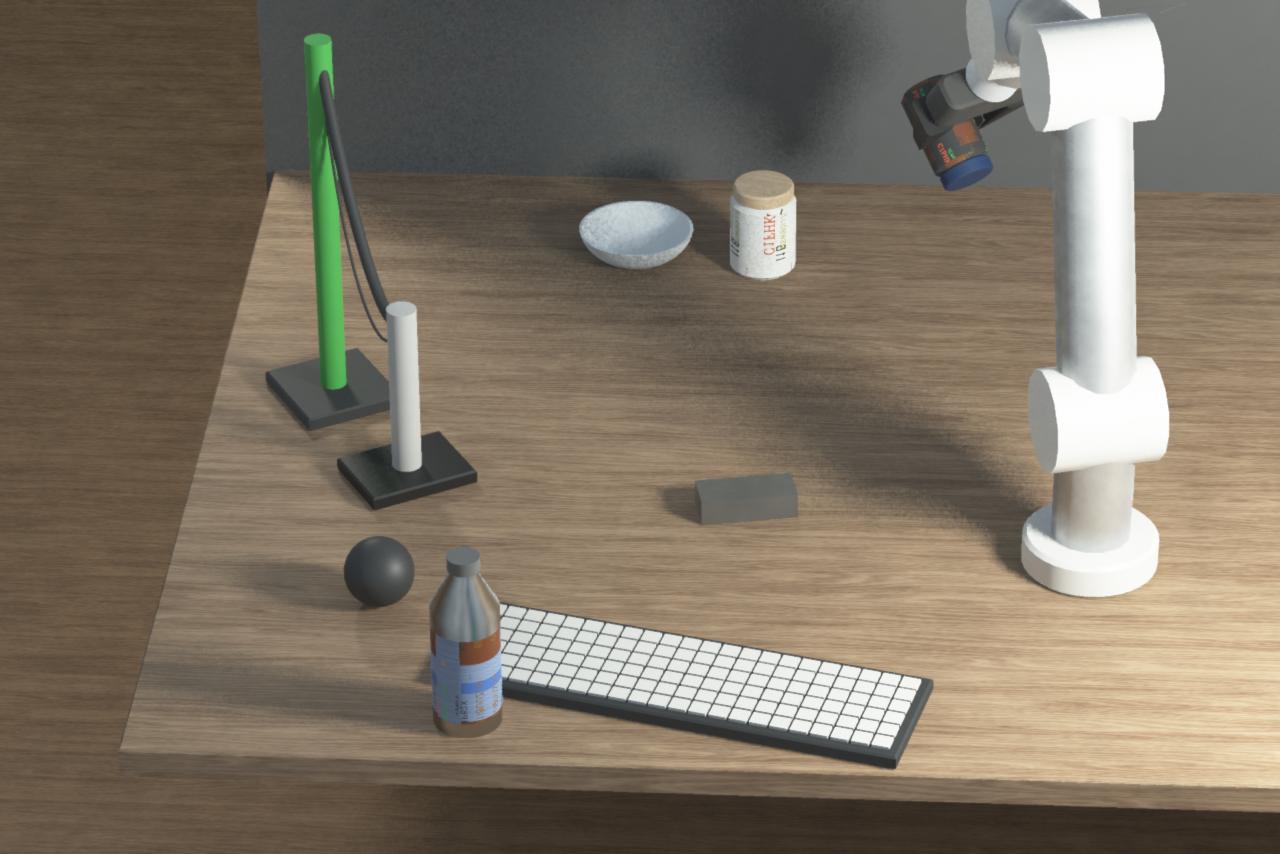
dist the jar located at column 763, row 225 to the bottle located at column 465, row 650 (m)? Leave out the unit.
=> 0.87
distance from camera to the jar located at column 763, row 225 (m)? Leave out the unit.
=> 4.69
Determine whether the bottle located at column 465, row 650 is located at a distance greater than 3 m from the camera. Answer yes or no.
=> yes
